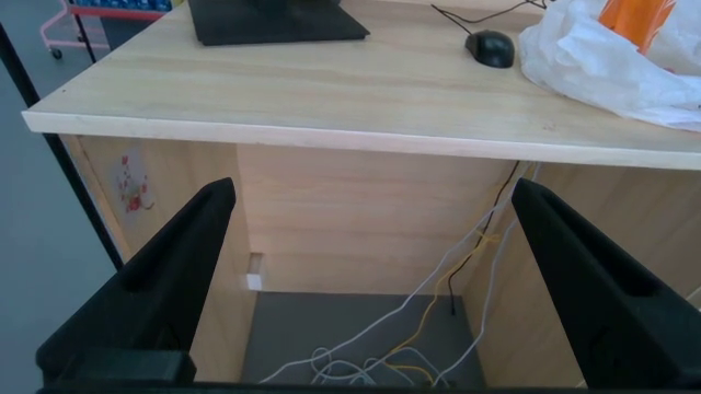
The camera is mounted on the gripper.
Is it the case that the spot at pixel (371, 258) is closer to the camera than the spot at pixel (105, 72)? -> no
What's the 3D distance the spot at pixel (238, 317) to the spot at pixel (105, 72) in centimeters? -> 77.5
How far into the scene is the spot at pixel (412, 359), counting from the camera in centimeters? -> 111.4
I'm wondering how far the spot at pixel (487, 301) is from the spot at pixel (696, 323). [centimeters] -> 110.7
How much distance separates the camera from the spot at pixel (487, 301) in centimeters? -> 108.6
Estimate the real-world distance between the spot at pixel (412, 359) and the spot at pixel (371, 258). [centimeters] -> 33.8
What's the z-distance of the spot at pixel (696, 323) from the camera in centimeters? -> 7.4
